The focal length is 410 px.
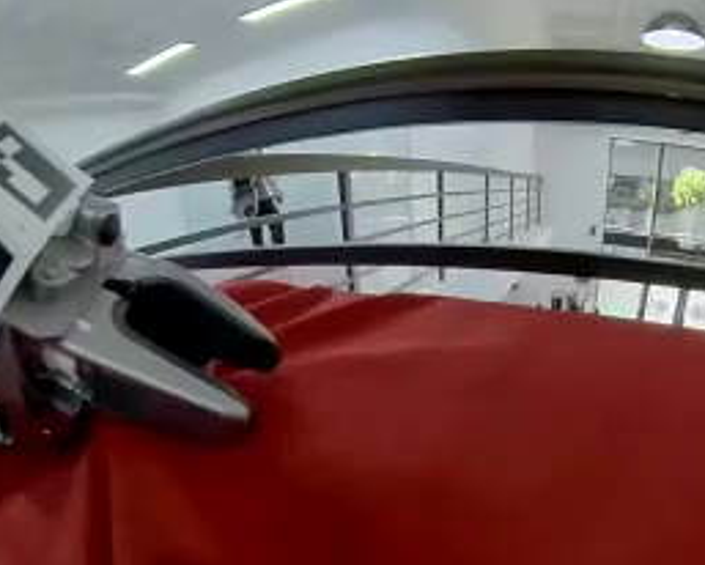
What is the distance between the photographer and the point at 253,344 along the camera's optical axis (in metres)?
0.26

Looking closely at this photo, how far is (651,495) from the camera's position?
4.49 inches

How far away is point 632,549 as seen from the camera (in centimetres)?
9.7

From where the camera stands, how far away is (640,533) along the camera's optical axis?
3.99 inches

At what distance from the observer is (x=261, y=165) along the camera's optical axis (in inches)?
64.03

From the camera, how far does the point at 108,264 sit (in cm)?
23.3

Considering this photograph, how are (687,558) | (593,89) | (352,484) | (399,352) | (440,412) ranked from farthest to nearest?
(593,89), (399,352), (440,412), (352,484), (687,558)

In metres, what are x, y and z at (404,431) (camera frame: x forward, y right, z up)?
(0.195, 0.024, -0.072)

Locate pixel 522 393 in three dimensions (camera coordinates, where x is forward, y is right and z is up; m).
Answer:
(0.214, 0.094, -0.059)

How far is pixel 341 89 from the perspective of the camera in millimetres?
561

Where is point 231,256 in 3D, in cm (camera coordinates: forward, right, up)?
(78.3, -21.3, 5.0)

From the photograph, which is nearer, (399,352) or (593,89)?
(399,352)

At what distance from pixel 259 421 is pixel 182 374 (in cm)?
5.5

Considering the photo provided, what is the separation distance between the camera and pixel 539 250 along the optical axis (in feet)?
1.67

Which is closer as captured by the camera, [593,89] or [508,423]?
[508,423]

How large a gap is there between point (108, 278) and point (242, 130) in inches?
19.20

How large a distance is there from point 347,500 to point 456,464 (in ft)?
0.16

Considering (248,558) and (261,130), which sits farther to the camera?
(261,130)

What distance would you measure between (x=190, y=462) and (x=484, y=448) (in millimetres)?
145

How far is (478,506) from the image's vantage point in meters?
0.13

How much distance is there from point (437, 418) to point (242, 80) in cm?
679.0

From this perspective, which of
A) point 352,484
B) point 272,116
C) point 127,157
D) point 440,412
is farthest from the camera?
point 127,157

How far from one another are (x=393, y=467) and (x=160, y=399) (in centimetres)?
11.0
